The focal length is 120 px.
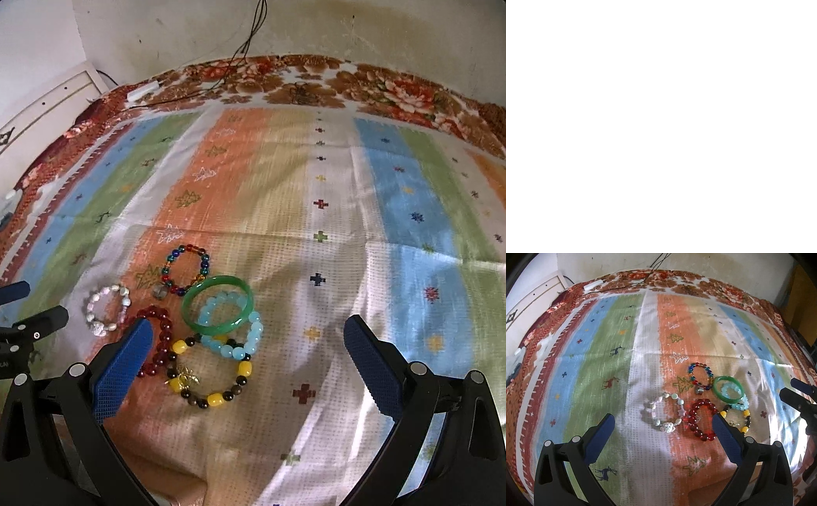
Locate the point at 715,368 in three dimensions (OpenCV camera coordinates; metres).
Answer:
(0.119, -0.030, 0.256)

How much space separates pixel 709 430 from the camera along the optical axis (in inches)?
7.24

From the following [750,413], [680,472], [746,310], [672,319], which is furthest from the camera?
[746,310]

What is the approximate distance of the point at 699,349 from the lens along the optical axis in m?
0.282

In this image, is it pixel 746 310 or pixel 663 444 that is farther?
pixel 746 310

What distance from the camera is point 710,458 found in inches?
6.20

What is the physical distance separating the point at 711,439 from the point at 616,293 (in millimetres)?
693

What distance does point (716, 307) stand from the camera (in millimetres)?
453

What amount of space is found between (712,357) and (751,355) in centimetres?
16.1

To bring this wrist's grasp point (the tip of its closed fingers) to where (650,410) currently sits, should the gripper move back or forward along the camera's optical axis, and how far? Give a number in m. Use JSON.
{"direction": "forward", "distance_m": 0.063}

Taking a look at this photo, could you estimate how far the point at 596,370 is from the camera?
0.223m

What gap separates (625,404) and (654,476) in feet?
0.420

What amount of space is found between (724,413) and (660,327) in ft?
0.899

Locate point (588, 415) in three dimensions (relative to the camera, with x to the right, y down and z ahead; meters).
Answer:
(-0.130, 0.059, 0.173)

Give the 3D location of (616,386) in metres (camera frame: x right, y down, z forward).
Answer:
(-0.085, 0.008, 0.208)

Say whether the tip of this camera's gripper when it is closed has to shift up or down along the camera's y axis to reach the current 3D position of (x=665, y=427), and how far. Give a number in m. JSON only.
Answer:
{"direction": "down", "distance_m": 0.037}

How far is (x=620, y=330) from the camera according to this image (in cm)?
29.5

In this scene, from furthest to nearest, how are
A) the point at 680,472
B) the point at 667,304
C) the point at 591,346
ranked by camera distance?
the point at 667,304 > the point at 591,346 > the point at 680,472

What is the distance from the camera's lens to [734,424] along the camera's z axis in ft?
0.625

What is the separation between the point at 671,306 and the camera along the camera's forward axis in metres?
0.391

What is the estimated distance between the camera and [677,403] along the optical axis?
20.6cm

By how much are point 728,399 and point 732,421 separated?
47mm

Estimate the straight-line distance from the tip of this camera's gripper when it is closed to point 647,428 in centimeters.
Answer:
6.5

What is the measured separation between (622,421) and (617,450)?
4.7 cm

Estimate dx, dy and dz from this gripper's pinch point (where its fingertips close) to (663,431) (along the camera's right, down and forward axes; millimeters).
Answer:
(0, 42, 46)

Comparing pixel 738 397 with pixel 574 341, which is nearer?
pixel 738 397

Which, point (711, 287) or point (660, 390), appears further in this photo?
point (711, 287)
